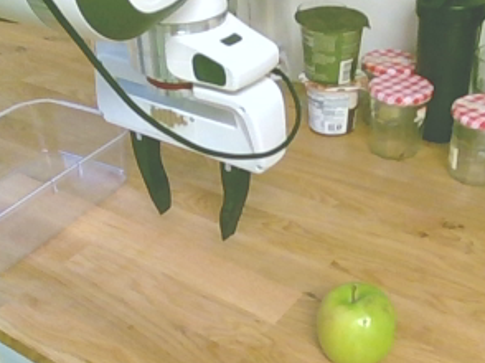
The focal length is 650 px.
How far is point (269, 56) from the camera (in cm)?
53.3
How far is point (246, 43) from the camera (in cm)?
53.0
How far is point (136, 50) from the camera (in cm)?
53.1
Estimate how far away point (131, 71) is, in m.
0.58
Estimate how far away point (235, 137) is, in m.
0.56
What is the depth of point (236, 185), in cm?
60.8
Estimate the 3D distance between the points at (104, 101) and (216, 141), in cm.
13.5
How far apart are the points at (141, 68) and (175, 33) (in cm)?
4.8
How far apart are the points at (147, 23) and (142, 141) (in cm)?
20.7
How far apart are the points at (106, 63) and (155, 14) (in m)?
0.18
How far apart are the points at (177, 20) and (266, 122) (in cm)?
10.6
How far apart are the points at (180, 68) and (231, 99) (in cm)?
4.8
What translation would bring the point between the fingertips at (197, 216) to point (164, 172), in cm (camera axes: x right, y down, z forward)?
-3.3, -4.5, -0.8
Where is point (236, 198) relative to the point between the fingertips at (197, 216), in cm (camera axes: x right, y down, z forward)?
4.6, -1.4, -5.2
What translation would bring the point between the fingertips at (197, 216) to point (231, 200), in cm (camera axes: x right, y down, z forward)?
4.2, -1.2, -5.9
